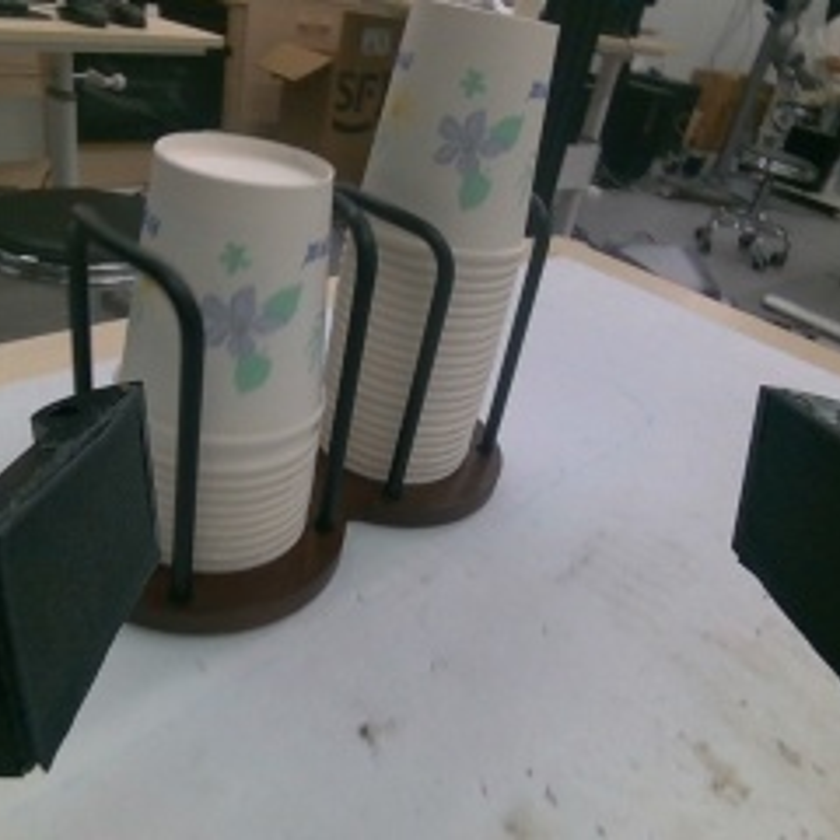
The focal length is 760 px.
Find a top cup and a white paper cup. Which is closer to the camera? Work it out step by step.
Top cup: pixel (453, 162), depth ≈ 26.5 cm
White paper cup: pixel (236, 225), depth ≈ 20.8 cm
Compare the depths: 20.8 < 26.5
Closer: white paper cup
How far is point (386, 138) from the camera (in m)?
0.276
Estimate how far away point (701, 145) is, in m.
4.181
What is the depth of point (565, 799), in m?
0.229
